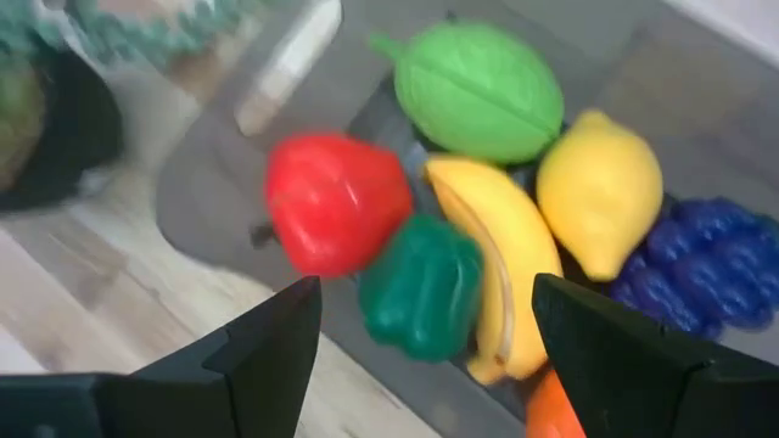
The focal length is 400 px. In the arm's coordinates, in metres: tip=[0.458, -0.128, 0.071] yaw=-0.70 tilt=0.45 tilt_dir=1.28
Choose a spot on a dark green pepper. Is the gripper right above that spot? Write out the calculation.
Dark green pepper: pixel (421, 288)
Where the gripper would land: (436, 279)
Error right in the image ≈ -0.005 m
Error up in the image ≈ -0.003 m
Image right, in the arm's axes = (cos(yaw), sin(yaw)) = (cos(-0.70), sin(-0.70)) = (0.765, -0.644)
Image up, in the arm's axes = (-sin(yaw), cos(yaw)) = (0.644, 0.765)
Move = error right × image right + error up × image up = -0.005 × (0.765, -0.644) + (-0.003) × (0.644, 0.765) = (-0.006, 0.001) m
Goal = tip + move = (0.458, -0.128) + (-0.006, 0.001) = (0.452, -0.127) m
Length of the move = √((-0.006)² + 0.001²) = 0.006 m
Lined up (within 0.02 m)? 0.006 < 0.02, so yes
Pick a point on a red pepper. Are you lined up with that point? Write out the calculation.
Red pepper: pixel (334, 202)
Where the gripper would land: (436, 279)
Error right in the image ≈ -0.037 m
Error up in the image ≈ 0.027 m
Image right, in the arm's axes = (cos(yaw), sin(yaw)) = (cos(-0.70), sin(-0.70)) = (0.765, -0.644)
Image up, in the arm's axes = (-sin(yaw), cos(yaw)) = (0.644, 0.765)
Move = error right × image right + error up × image up = -0.037 × (0.765, -0.644) + 0.027 × (0.644, 0.765) = (-0.011, 0.044) m
Goal = tip + move = (0.458, -0.128) + (-0.011, 0.044) = (0.447, -0.084) m
Length of the move = √((-0.011)² + 0.044²) = 0.045 m
Lined up (within 0.02 m)? 0.045 ≥ 0.02, so no
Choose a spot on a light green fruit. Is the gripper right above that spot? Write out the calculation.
Light green fruit: pixel (478, 90)
Where the gripper would land: (436, 279)
Error right in the image ≈ 0.014 m
Error up in the image ≈ 0.067 m
Image right, in the arm's axes = (cos(yaw), sin(yaw)) = (cos(-0.70), sin(-0.70)) = (0.765, -0.644)
Image up, in the arm's axes = (-sin(yaw), cos(yaw)) = (0.644, 0.765)
Move = error right × image right + error up × image up = 0.014 × (0.765, -0.644) + 0.067 × (0.644, 0.765) = (0.054, 0.042) m
Goal = tip + move = (0.458, -0.128) + (0.054, 0.042) = (0.512, -0.086) m
Length of the move = √(0.054² + 0.042²) = 0.068 m
Lined up (within 0.02 m)? 0.068 ≥ 0.02, so no
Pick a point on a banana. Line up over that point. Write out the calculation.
Banana: pixel (508, 274)
Where the gripper would land: (436, 279)
Error right in the image ≈ 0.026 m
Error up in the image ≈ 0.001 m
Image right, in the arm's axes = (cos(yaw), sin(yaw)) = (cos(-0.70), sin(-0.70)) = (0.765, -0.644)
Image up, in the arm's axes = (-sin(yaw), cos(yaw)) = (0.644, 0.765)
Move = error right × image right + error up × image up = 0.026 × (0.765, -0.644) + 0.001 × (0.644, 0.765) = (0.021, -0.016) m
Goal = tip + move = (0.458, -0.128) + (0.021, -0.016) = (0.479, -0.144) m
Length of the move = √(0.021² + (-0.016)²) = 0.026 m
Lined up before the move (within 0.02 m)? 0.026 ≥ 0.02, so no
